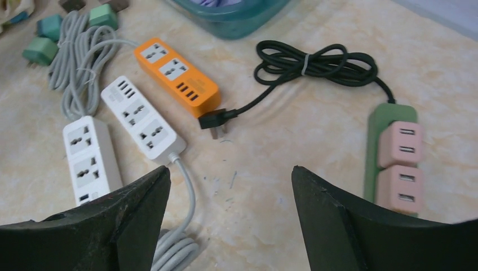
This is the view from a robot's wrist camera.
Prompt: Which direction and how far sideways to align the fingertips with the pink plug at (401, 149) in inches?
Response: right 6.2in

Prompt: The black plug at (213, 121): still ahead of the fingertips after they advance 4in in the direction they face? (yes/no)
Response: yes

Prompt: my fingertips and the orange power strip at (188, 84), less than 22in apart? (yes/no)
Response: yes

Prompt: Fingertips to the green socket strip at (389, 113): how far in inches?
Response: 9.3in

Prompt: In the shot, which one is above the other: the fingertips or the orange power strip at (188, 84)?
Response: the orange power strip at (188, 84)

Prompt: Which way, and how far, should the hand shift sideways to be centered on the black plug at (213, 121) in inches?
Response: left 1.2in

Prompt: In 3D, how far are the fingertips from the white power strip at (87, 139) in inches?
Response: 11.0in

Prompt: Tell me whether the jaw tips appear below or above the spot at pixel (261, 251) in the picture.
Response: above

